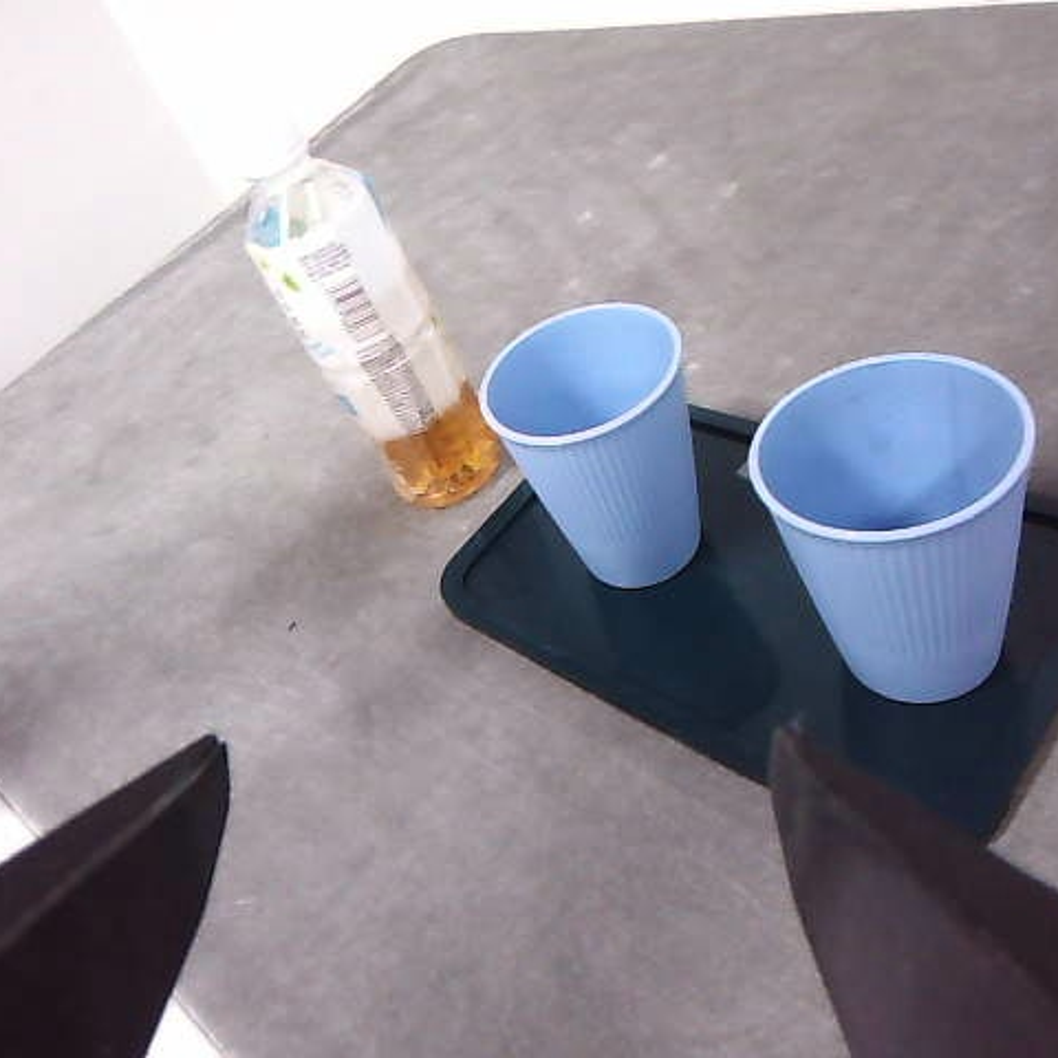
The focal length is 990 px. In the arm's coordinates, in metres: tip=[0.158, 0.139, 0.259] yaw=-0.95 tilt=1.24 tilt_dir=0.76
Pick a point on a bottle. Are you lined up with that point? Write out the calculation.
Bottle: at (320, 243)
Spot straight below the gripper: below the image
Error right in the image ≈ -0.099 m
Error up in the image ≈ 0.313 m
Image right, in the arm's axes = (cos(yaw), sin(yaw)) = (cos(-0.95), sin(-0.95)) = (0.582, -0.813)
Image up, in the arm's axes = (-sin(yaw), cos(yaw)) = (0.813, 0.582)
Move = error right × image right + error up × image up = -0.099 × (0.582, -0.813) + 0.313 × (0.813, 0.582) = (0.197, 0.263) m
New position = tip + move = (0.158, 0.139) + (0.197, 0.263) = (0.355, 0.402) m
Distance to move = √(0.197² + 0.263²) = 0.329 m
Lined up (within 0.02 m)? 0.329 ≥ 0.02, so no
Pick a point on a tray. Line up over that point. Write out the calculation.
Tray: at (717, 655)
Spot straight below the gripper: below the image
Error right in the image ≈ 0.005 m
Error up in the image ≈ 0.196 m
Image right, in the arm's axes = (cos(yaw), sin(yaw)) = (cos(-0.95), sin(-0.95)) = (0.582, -0.813)
Image up, in the arm's axes = (-sin(yaw), cos(yaw)) = (0.813, 0.582)
Move = error right × image right + error up × image up = 0.005 × (0.582, -0.813) + 0.196 × (0.813, 0.582) = (0.162, 0.110) m
New position = tip + move = (0.158, 0.139) + (0.162, 0.110) = (0.320, 0.249) m
Distance to move = √(0.162² + 0.110²) = 0.196 m
Lined up to begin with (within 0.02 m)? 0.196 ≥ 0.02, so no
